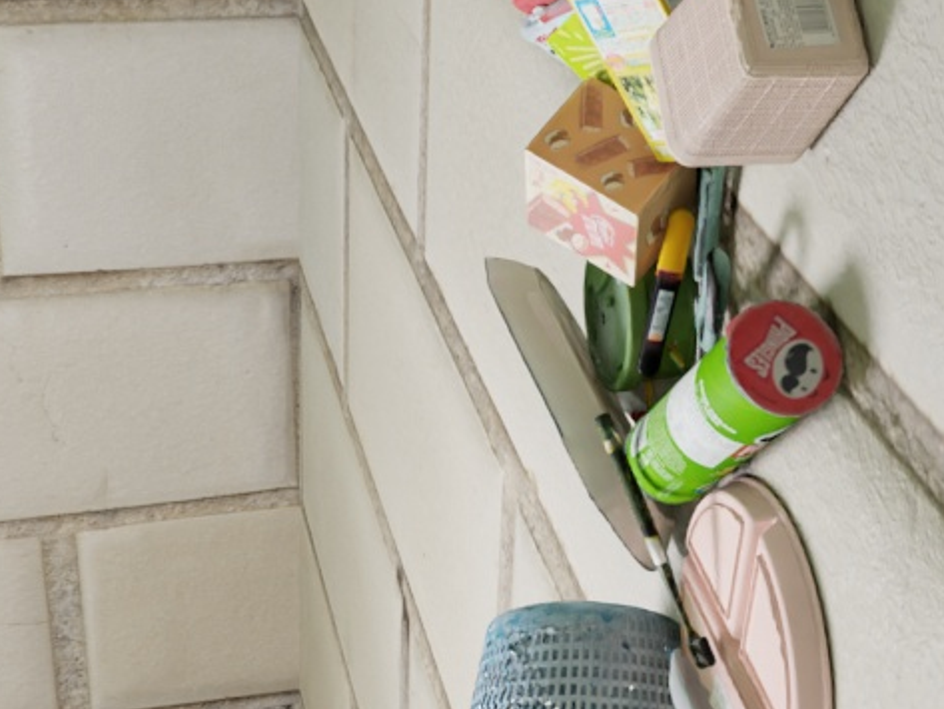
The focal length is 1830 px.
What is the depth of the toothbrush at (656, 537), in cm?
123.1
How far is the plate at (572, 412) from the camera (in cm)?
136.9
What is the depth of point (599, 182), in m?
1.216
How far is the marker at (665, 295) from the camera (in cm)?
125.6
